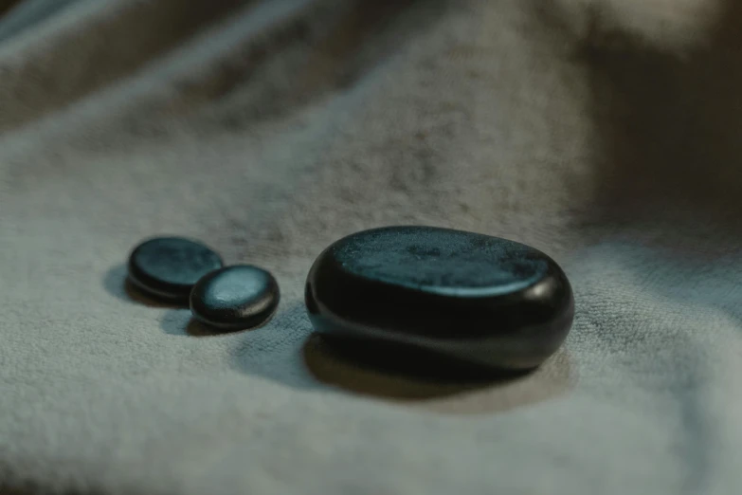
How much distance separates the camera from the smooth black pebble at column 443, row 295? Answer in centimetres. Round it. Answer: 30
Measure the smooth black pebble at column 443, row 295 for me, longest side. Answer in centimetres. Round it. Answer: 8
